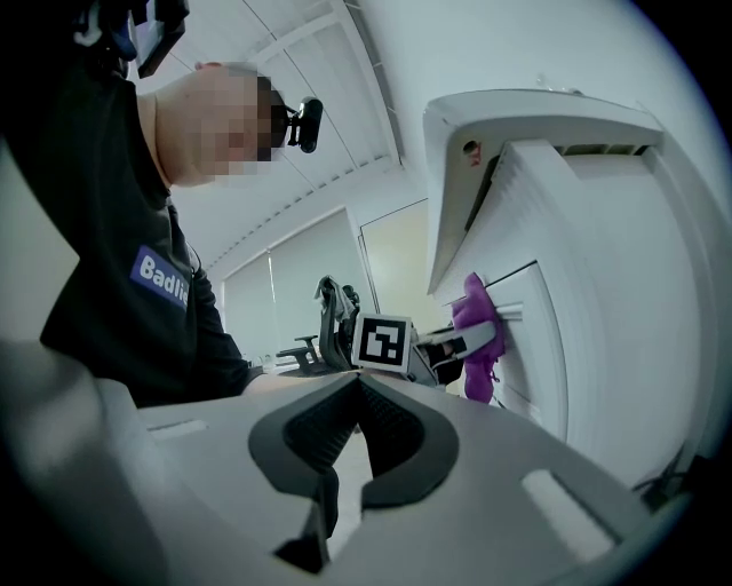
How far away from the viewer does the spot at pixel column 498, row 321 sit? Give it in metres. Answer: ~0.2 m.
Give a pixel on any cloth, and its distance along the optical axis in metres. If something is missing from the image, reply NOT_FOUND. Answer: column 476, row 307, 0.2 m
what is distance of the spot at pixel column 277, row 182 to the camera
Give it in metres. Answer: ~2.2 m.
